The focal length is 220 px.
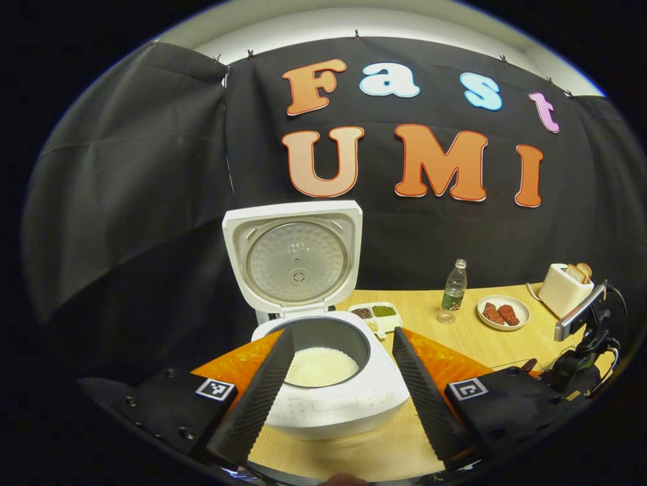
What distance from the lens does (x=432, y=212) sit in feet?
2.381

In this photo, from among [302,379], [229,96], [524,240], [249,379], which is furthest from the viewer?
[229,96]

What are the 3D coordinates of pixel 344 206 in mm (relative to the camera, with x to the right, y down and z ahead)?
(34, -69, 351)

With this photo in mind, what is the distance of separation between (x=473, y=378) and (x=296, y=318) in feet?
1.309

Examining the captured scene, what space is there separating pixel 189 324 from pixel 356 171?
90.5cm

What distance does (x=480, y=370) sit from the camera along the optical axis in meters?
0.066

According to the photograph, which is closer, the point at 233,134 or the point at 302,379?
the point at 302,379

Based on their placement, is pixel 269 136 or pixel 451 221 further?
pixel 269 136

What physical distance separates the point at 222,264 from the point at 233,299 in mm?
209

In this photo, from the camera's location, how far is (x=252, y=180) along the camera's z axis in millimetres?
884

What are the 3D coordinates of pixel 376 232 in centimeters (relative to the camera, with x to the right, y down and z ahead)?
(20.6, -4.7, 82.1)

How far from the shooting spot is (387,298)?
748mm

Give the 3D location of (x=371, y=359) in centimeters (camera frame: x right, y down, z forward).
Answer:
(7.3, 21.3, 29.3)

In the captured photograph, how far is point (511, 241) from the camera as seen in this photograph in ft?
2.136

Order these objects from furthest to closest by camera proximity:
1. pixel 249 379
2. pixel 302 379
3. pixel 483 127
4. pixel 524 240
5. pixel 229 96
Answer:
pixel 229 96 → pixel 524 240 → pixel 483 127 → pixel 302 379 → pixel 249 379

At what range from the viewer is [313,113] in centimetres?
70.5

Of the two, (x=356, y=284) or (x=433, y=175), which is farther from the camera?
(x=356, y=284)

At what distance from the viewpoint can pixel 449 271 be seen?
782 mm

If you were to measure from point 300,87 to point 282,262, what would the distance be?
82.6 centimetres

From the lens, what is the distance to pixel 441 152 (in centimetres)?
63.1

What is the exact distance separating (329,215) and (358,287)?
66.1cm

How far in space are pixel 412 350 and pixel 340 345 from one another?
0.383 m

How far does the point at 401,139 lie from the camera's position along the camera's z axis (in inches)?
25.87
